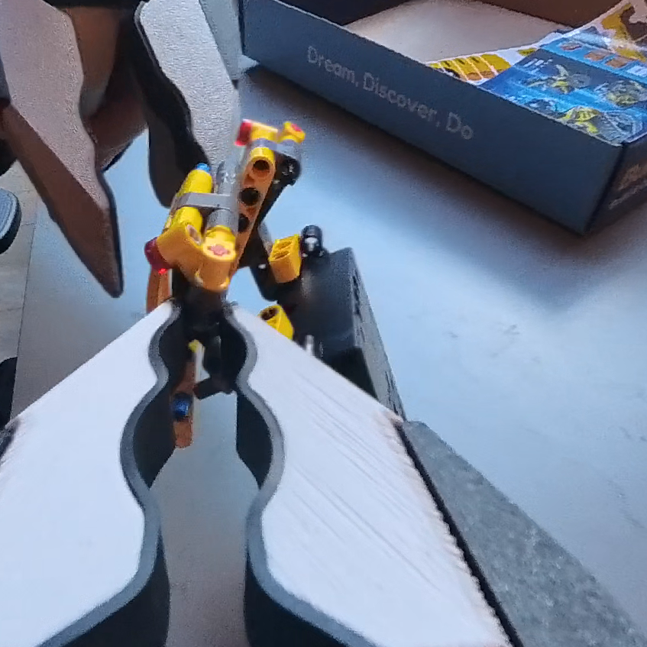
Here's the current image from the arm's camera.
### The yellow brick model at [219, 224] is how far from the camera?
The depth is 13.9cm.

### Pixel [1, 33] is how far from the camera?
The depth is 18.0cm.

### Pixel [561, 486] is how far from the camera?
The depth is 26.7cm.

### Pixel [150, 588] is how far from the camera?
The depth is 6.6cm.

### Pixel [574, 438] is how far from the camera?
The depth is 28.4cm.

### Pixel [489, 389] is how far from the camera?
The depth is 30.1cm.

